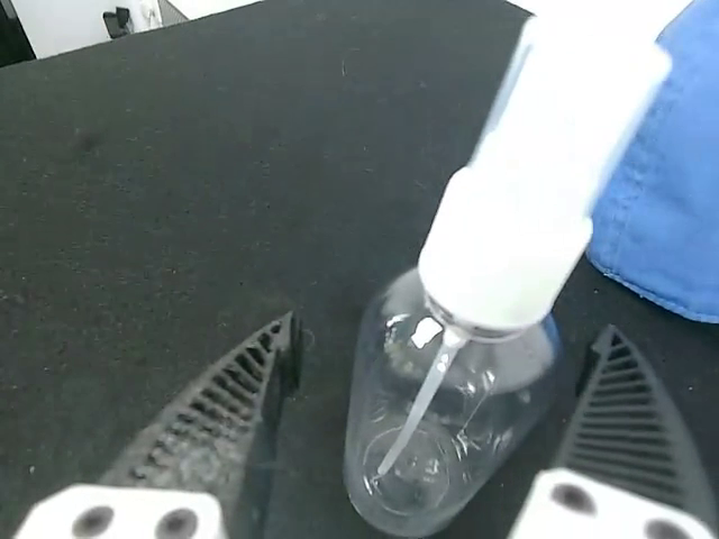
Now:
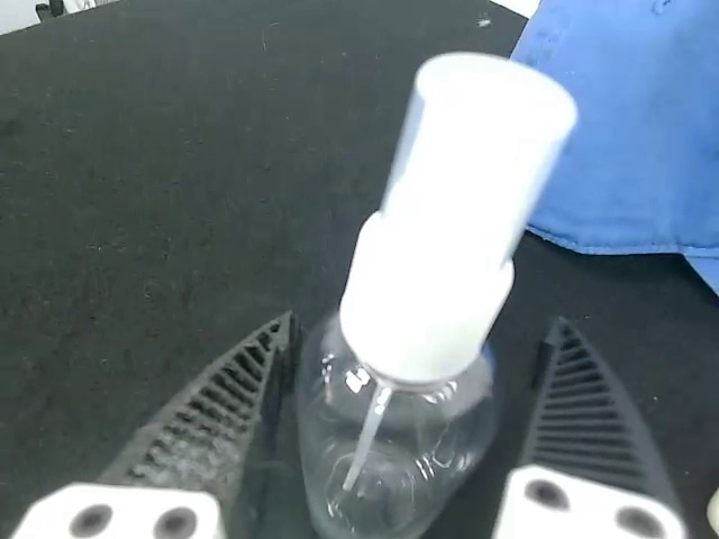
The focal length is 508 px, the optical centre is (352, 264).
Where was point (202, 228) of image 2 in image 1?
[279, 258]
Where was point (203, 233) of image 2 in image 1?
[280, 263]
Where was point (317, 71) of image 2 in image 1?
[396, 98]
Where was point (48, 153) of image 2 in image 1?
[129, 169]
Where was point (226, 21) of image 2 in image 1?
[304, 43]
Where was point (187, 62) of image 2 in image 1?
[265, 83]
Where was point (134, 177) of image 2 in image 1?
[212, 200]
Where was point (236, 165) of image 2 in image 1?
[313, 193]
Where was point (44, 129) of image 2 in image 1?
[125, 145]
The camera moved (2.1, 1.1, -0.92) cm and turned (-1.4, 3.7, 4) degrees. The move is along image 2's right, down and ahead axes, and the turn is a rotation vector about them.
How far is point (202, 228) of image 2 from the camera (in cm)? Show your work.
Match in image 1: (279, 258)
Lens distortion: small
With the camera's turn undone = (279, 258) rotated by (1.4, -3.7, -4) degrees = (244, 252)
Parallax in x = 244 - 202 = 42 px
Pixels from centre = 244 - 352 = -108 px
Depth = (focal length * move right - pixels from centre * move ahead) / parallax = (508 * 2.1 - (-108) * (-0.92)) / 42 = (1066.8 - 99.36) / 42 = 967.44 / 42 = 23.0 cm
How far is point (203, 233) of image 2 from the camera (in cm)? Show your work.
Match in image 1: (280, 263)
Lens distortion: small
With the camera's turn undone = (280, 263) rotated by (1.4, -3.7, -4) degrees = (246, 257)
Parallax in x = 246 - 203 = 43 px
Pixels from centre = 246 - 352 = -106 px
Depth = (focal length * move right - pixels from centre * move ahead) / parallax = (508 * 2.1 - (-106) * (-0.92)) / 43 = (1066.8 - 97.52) / 43 = 969.28 / 43 = 22.5 cm
